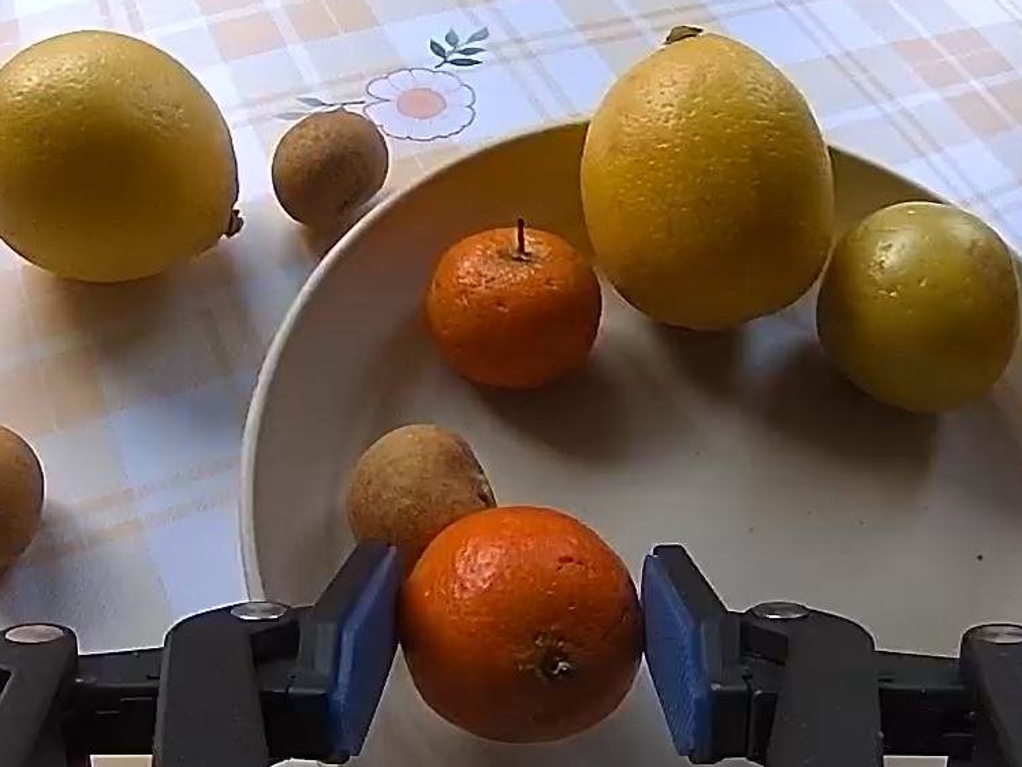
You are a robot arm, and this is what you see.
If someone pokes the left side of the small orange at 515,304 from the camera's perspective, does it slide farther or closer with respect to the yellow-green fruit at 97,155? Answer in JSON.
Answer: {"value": "farther"}
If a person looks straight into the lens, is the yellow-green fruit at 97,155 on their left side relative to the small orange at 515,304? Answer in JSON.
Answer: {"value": "no"}
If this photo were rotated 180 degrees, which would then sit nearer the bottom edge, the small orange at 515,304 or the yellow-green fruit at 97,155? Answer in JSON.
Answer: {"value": "the yellow-green fruit"}
